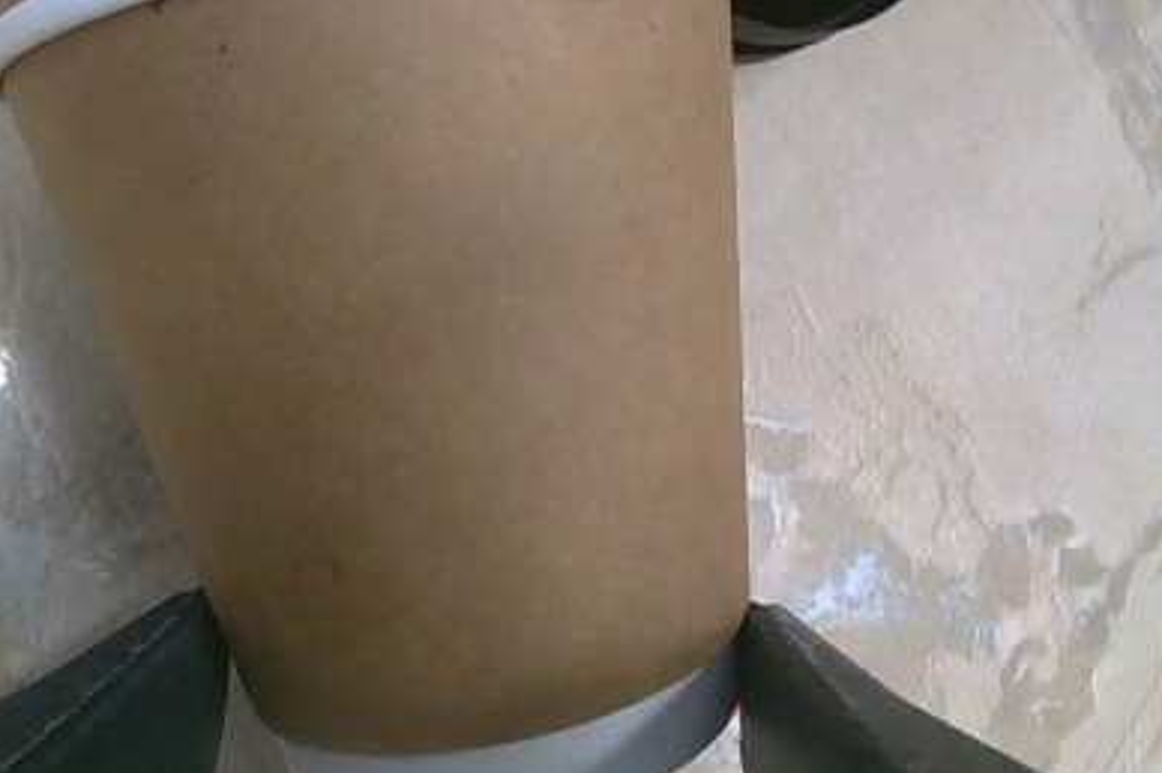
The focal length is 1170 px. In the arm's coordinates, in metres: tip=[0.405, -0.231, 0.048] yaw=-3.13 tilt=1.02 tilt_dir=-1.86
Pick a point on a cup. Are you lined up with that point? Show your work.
Cup: at (387, 172)
Going straight down, the gripper lands at: (479, 630)
Gap right in the picture ≈ -0.029 m
Gap up in the picture ≈ 0.042 m
Picture right, in the arm's axes = (cos(yaw), sin(yaw)) = (cos(-3.13), sin(-3.13)) = (-1.000, -0.012)
Picture up, in the arm's axes = (-sin(yaw), cos(yaw)) = (0.012, -1.000)
Move = gap right × picture right + gap up × picture up = -0.029 × (-1.000, -0.012) + 0.042 × (0.012, -1.000) = (0.030, -0.042) m
New position = tip + move = (0.405, -0.231) + (0.030, -0.042) = (0.435, -0.273) m
Distance to move = √(0.030² + (-0.042)²) = 0.052 m
Lined up (within 0.02 m)? 0.052 ≥ 0.02, so no
